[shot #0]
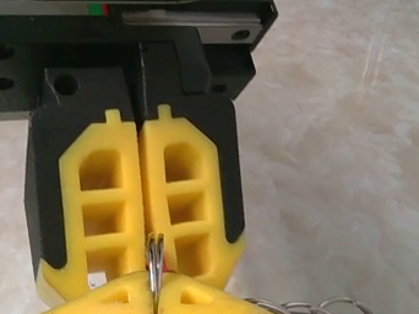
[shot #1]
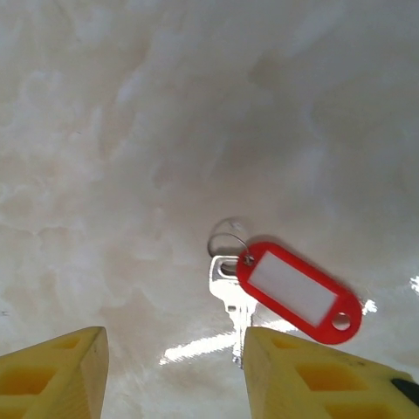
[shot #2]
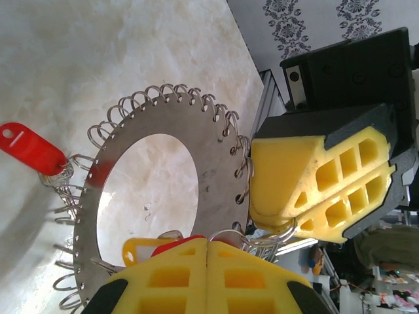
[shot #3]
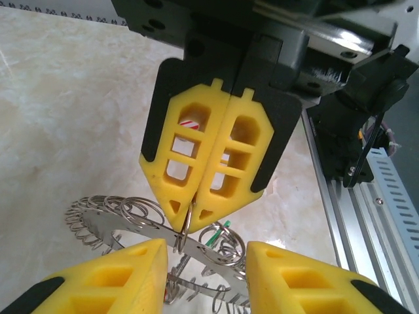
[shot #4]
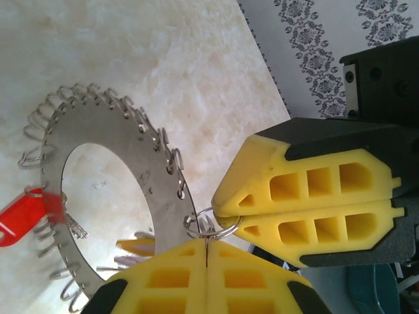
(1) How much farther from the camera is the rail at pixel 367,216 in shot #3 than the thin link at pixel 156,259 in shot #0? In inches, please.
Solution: 8.4 in
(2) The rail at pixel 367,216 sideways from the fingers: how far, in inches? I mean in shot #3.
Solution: right: 8.1 in
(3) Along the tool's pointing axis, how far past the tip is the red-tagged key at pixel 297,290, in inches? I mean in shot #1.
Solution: 1.4 in
